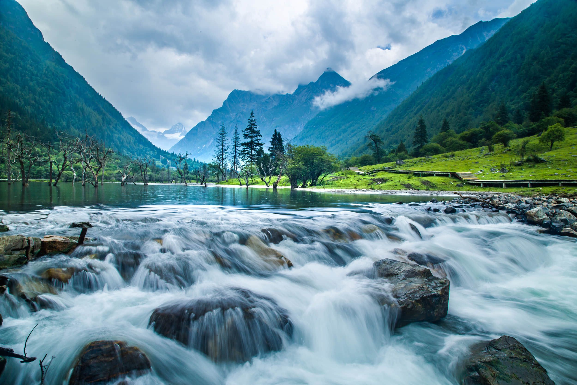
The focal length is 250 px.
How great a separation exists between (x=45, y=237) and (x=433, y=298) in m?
9.36

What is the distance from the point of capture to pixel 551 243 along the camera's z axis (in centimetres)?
1030

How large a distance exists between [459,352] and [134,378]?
5.07 meters

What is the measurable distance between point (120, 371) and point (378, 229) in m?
10.00

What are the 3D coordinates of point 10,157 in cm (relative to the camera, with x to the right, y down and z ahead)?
(-5305, -675, 4850)

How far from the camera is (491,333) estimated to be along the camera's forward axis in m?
5.07

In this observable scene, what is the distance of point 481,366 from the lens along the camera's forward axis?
3.48 metres

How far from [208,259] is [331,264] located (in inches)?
150

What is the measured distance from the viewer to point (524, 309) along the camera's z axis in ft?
20.1

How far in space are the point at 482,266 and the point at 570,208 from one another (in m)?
10.3

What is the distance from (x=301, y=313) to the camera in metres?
5.52

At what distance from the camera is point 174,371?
12.4 ft

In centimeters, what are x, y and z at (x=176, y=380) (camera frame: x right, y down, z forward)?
(-162, 270, 365)

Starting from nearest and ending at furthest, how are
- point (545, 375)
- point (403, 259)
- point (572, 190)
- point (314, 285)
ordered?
point (545, 375) < point (314, 285) < point (403, 259) < point (572, 190)

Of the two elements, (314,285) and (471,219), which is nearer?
(314,285)

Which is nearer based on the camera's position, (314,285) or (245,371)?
(245,371)

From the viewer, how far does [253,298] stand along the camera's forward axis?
18.3 ft

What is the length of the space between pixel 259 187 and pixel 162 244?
54.4 metres

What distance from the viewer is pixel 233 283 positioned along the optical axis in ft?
20.7

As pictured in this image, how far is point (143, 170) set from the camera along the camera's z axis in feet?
262

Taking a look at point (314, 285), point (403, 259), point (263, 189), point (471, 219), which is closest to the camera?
point (314, 285)

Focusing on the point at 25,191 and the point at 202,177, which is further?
the point at 202,177

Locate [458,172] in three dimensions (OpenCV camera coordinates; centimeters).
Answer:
(2952, -352, 4400)
